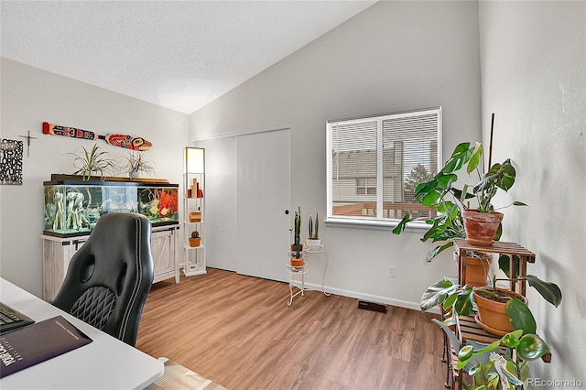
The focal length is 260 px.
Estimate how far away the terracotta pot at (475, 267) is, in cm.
126.2
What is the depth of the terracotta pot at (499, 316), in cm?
98.6
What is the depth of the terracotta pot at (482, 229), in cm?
114.7
